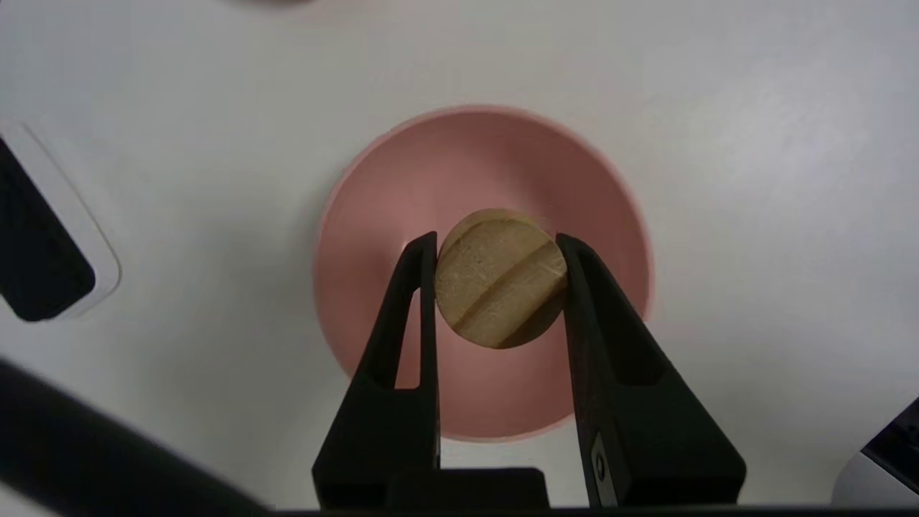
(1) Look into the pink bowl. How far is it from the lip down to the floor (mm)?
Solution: 59 mm.
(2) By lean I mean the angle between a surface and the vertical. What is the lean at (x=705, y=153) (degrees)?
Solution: 90 deg.
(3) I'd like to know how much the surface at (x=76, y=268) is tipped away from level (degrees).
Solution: 6 deg.
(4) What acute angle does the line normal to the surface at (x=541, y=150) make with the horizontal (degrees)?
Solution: 24 deg.
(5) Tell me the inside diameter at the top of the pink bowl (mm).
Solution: 139 mm.
